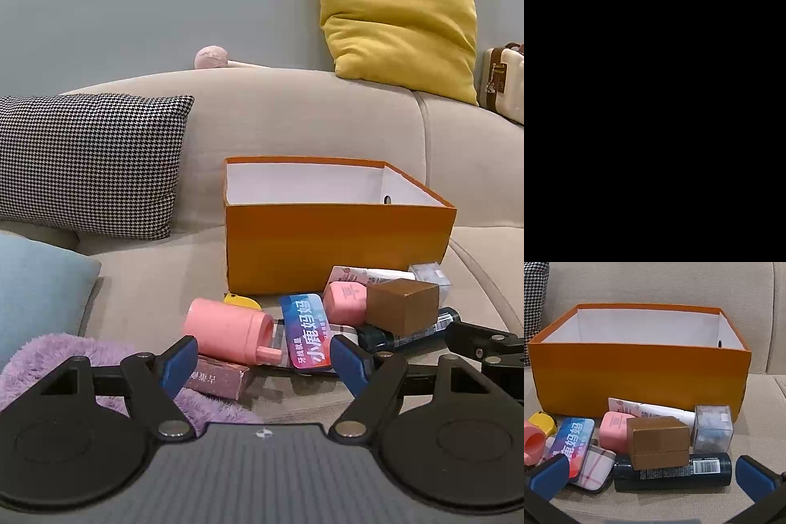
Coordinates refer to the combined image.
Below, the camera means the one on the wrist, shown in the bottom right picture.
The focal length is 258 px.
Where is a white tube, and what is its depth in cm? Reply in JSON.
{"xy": [654, 409], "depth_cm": 31.9}
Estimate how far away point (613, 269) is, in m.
0.49
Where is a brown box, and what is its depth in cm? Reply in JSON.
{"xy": [660, 448], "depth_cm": 25.2}
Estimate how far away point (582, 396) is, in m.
0.34
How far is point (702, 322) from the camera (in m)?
0.50
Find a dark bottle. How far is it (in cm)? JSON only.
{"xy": [675, 472], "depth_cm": 27.5}
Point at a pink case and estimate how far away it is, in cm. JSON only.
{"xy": [613, 435], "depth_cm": 30.3}
